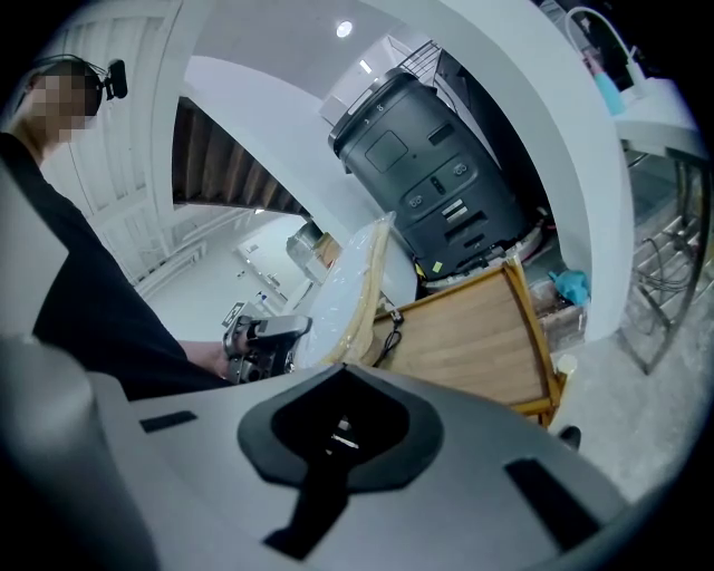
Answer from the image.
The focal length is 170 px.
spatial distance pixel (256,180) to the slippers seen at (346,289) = 244.1 centimetres
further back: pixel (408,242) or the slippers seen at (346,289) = pixel (408,242)
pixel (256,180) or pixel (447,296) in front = pixel (447,296)
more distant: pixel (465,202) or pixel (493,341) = pixel (465,202)
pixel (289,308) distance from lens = 42.3 centimetres
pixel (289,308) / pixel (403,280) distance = 72.5 centimetres
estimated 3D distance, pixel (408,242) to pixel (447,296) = 54.2 centimetres
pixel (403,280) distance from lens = 97.5 centimetres
